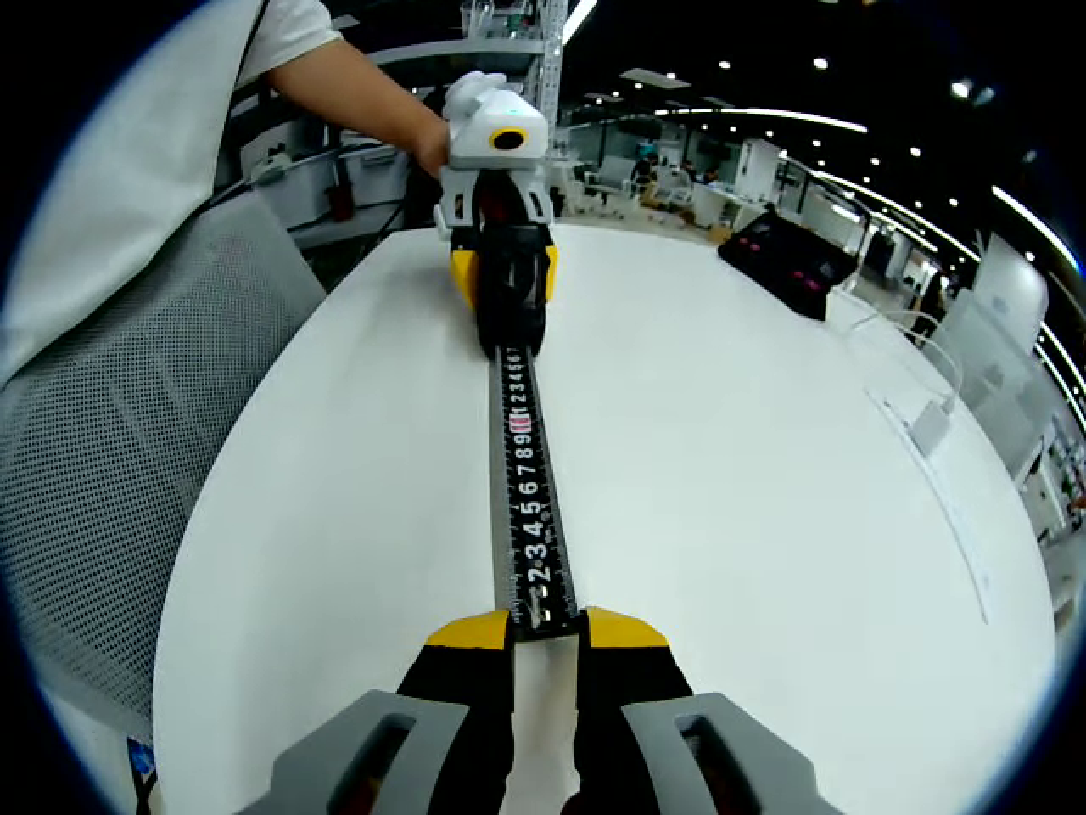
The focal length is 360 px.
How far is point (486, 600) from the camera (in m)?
0.13
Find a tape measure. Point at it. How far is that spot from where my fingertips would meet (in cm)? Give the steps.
Where the fingertips would meet: at (557, 593), depth ~ 12.5 cm
Tape measure: at (537, 561), depth ~ 12.7 cm
Forward = object depth - fingertip depth = 12.7 - 12.5 = 0.2 cm
Right of the fingertips ~ -0.7 cm
Down from the fingertips ~ -1.3 cm
Distance = sqrt(forward**2 + right**2 + down**2) = sqrt(0.2**2 + (-0.7)**2 + (-1.3)**2) = 1.5 cm
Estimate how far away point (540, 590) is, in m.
0.12
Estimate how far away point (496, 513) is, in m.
0.15
